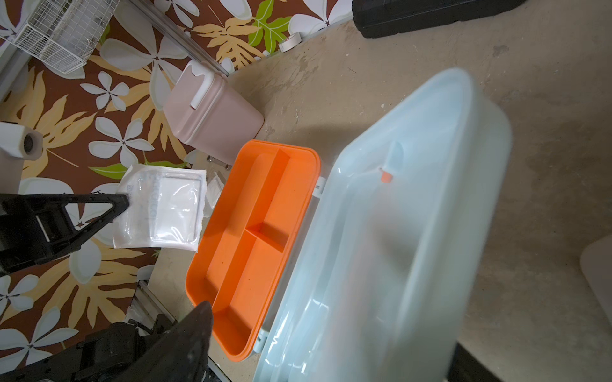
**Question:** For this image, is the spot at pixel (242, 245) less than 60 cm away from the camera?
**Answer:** yes

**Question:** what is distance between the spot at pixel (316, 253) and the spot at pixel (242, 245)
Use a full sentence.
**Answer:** A straight line from the spot at pixel (316, 253) to the spot at pixel (242, 245) would be 0.115 m long.

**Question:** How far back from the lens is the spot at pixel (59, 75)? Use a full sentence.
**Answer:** The distance between the lens and the spot at pixel (59, 75) is 0.526 m.

